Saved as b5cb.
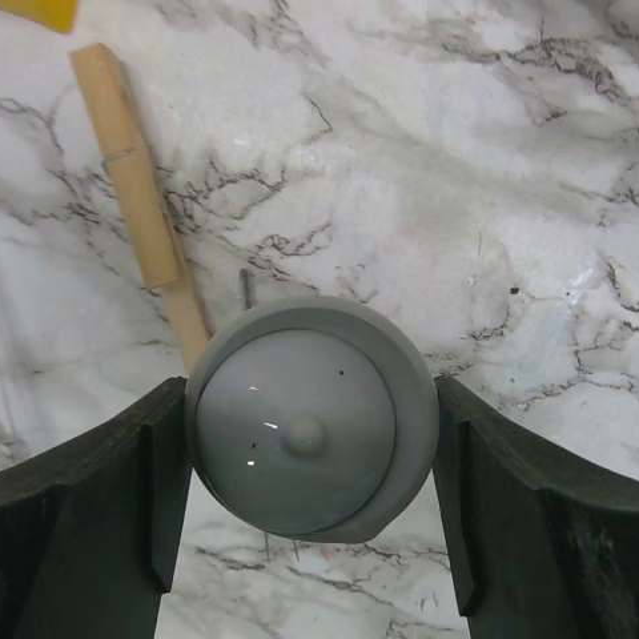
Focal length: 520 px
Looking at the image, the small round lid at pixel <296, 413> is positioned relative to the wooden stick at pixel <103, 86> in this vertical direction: down.
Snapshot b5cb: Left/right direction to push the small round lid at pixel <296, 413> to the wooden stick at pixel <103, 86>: left.
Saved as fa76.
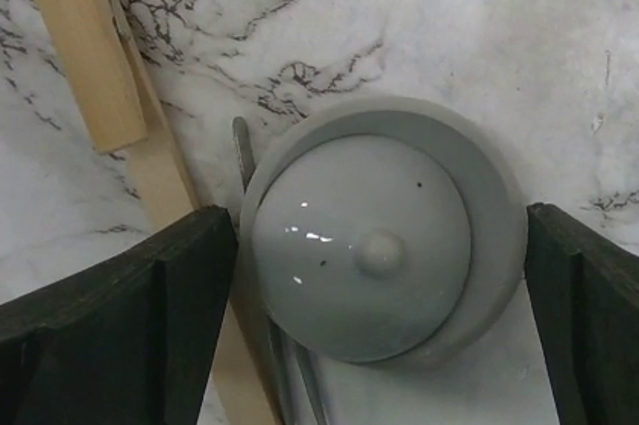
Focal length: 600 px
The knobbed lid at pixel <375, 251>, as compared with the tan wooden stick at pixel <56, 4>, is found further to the right in the image.
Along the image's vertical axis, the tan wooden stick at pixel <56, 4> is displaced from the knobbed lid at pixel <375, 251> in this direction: up.
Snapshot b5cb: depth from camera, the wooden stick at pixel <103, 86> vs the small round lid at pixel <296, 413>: farther
